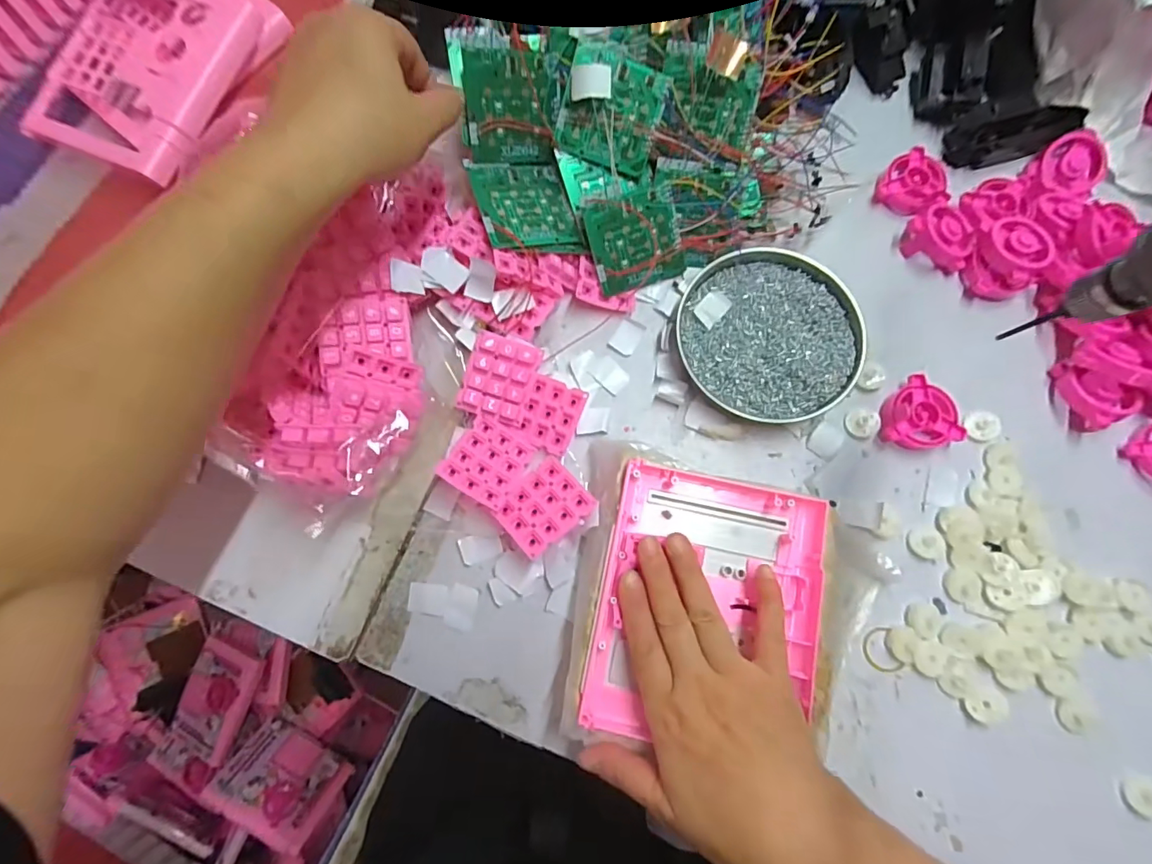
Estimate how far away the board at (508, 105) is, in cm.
35.3
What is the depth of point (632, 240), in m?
0.380
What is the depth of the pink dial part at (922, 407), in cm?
36.3
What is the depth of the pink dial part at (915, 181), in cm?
40.9
